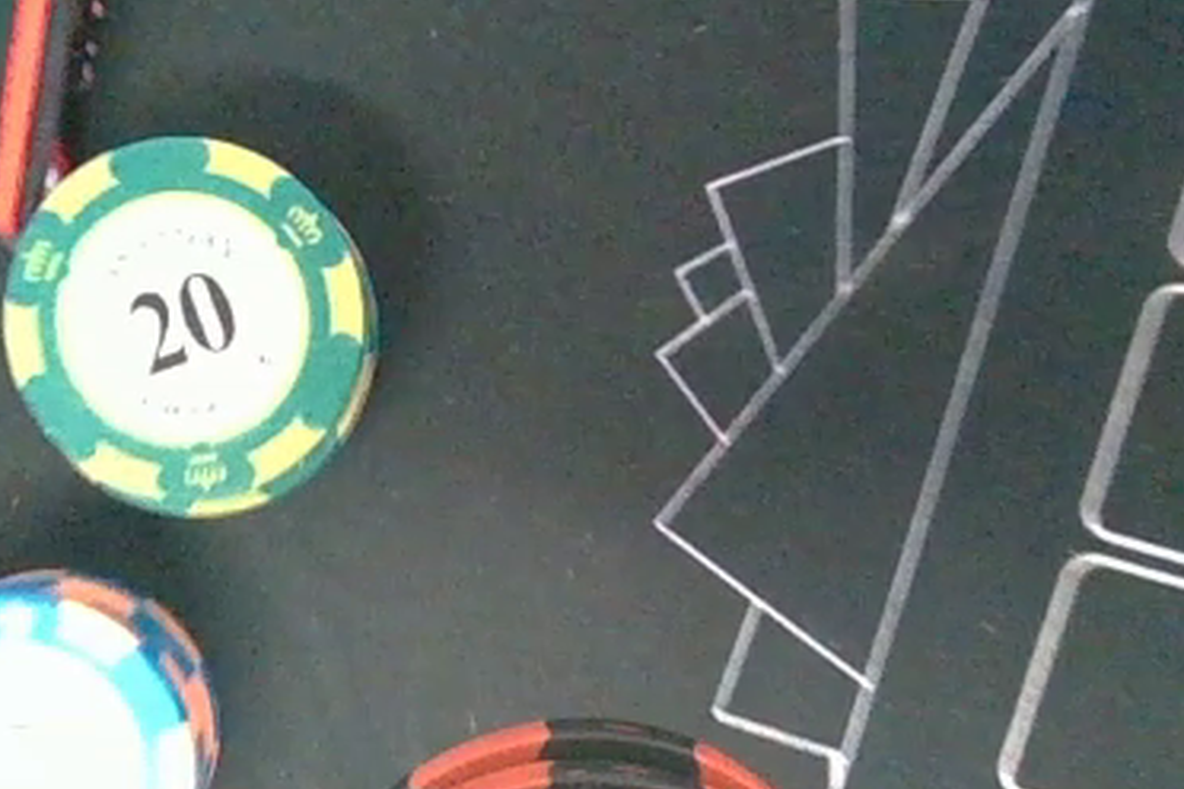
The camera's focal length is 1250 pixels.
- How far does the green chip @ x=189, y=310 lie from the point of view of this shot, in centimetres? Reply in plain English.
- The green chip @ x=189, y=310 lies at roughly 13.7 centimetres from the camera.
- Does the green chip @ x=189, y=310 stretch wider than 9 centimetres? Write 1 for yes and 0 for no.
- 0
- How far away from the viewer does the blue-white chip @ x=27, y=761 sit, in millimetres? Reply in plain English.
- The blue-white chip @ x=27, y=761 is at a depth of 141 millimetres.
